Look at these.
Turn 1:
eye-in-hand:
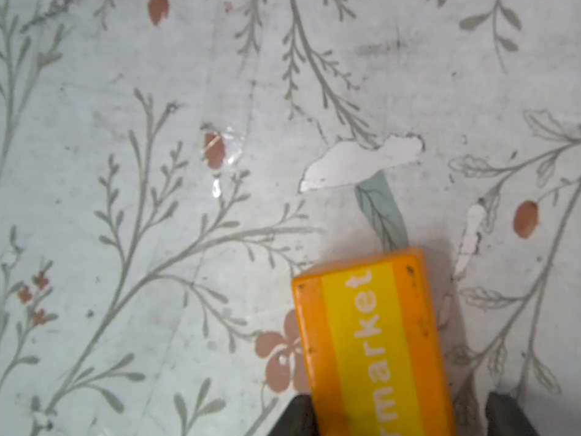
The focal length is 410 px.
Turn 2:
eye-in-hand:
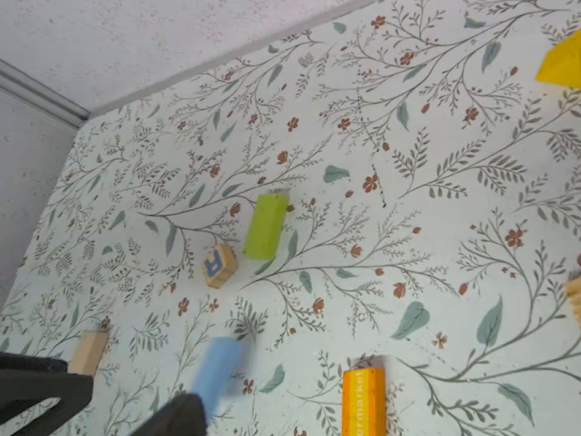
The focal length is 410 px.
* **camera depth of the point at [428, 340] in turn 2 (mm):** 289
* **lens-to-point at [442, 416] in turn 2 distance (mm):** 266
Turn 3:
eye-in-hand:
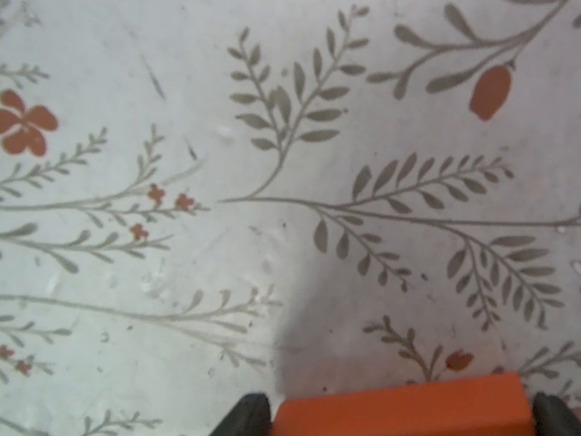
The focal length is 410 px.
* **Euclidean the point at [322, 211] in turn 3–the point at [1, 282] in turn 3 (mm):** 80
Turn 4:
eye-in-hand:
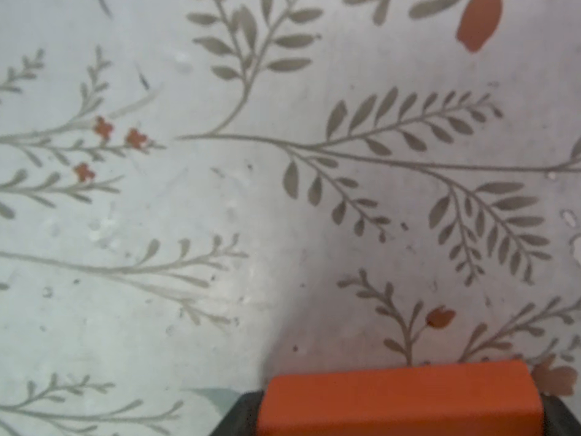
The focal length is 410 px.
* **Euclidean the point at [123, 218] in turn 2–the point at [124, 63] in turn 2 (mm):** 270
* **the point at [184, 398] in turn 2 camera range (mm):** 102
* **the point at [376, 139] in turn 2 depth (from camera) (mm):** 389
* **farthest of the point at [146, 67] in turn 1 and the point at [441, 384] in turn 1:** point at [146, 67] in turn 1
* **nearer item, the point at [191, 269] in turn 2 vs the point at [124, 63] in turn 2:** point at [191, 269] in turn 2
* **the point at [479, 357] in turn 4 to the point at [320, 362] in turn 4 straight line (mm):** 38
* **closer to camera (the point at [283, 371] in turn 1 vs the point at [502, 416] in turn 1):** point at [502, 416] in turn 1
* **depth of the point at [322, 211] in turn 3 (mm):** 95
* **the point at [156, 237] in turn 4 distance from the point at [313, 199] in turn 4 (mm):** 35
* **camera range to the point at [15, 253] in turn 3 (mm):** 119
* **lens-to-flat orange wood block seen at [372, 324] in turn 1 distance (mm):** 86
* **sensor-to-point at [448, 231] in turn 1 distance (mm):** 93
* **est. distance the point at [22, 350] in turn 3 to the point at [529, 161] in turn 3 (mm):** 131
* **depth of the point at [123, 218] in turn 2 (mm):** 629
